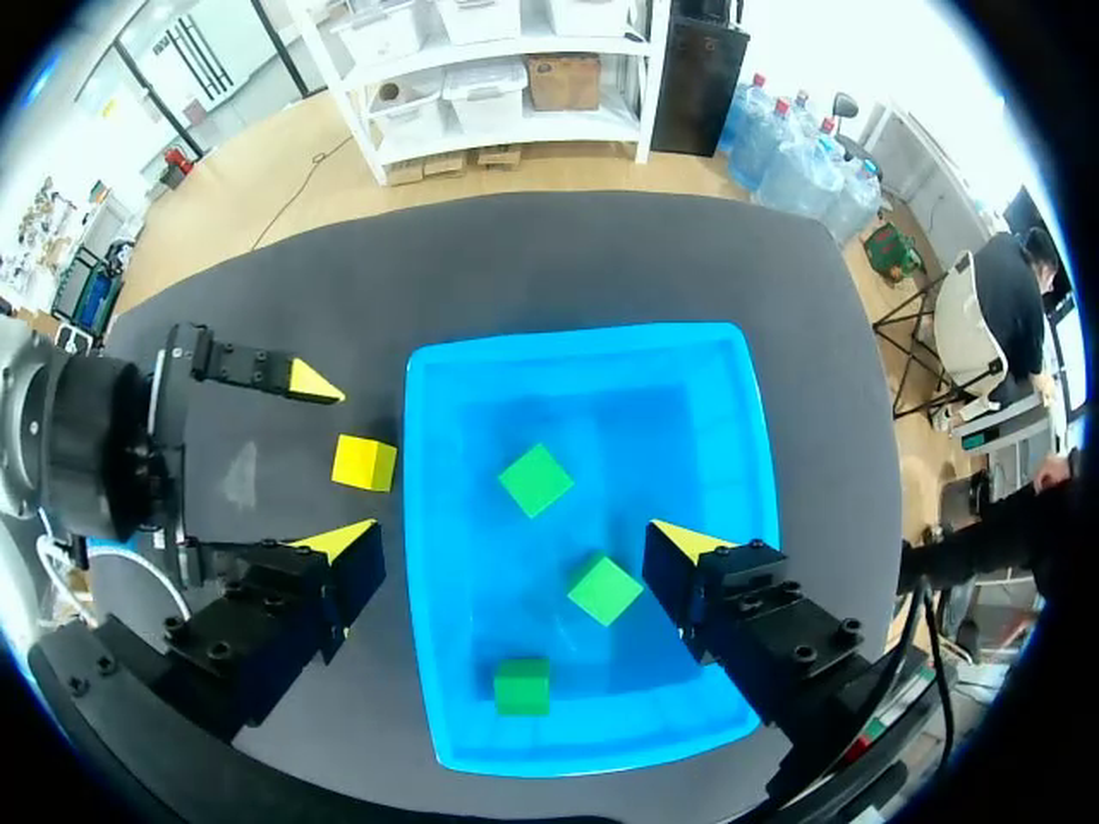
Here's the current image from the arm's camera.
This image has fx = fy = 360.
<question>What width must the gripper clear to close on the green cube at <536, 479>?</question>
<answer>approximately 2.9 centimeters</answer>
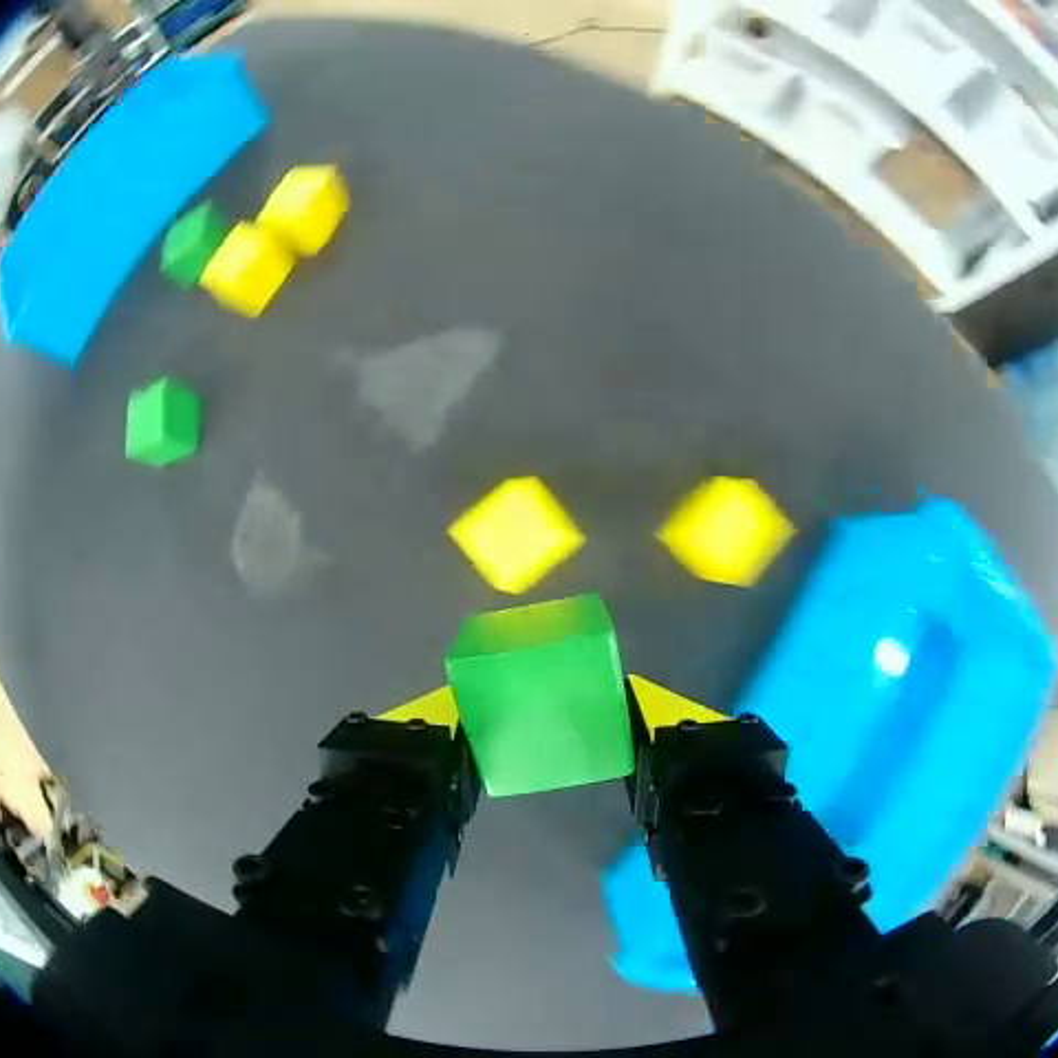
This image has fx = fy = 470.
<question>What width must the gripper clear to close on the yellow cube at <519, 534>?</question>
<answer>approximately 3.5 centimeters</answer>
